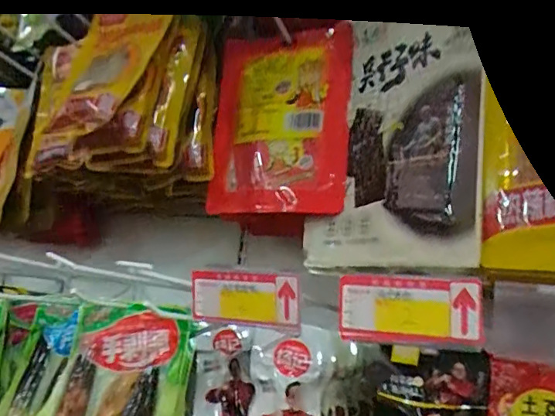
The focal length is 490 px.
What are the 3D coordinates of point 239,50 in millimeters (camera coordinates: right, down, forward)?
(-49, -200, 630)

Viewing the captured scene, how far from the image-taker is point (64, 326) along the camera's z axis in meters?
0.654

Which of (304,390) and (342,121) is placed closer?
(304,390)

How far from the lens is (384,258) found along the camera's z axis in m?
0.446

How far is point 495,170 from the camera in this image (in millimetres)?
386

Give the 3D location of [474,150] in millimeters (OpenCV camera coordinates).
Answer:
(160, -47, 402)

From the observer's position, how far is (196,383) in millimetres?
537

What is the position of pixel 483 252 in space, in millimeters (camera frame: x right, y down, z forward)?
(158, 34, 379)

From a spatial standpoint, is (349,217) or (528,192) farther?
(349,217)

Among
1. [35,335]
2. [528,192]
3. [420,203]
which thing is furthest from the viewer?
[35,335]

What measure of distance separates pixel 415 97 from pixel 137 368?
39.7cm

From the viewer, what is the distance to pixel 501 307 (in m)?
0.314

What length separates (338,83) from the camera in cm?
54.3

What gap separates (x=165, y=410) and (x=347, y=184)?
0.990 feet

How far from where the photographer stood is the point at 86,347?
1.770ft

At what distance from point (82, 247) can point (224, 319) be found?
0.513 metres

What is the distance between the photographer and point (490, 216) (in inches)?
15.03

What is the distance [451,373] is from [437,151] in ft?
0.623

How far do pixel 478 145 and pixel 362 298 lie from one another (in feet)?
0.551

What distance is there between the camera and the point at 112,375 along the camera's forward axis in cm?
52.5

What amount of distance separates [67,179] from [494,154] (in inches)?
19.59

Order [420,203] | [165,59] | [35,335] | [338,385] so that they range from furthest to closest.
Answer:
[35,335], [165,59], [338,385], [420,203]

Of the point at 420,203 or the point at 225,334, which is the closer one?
the point at 420,203
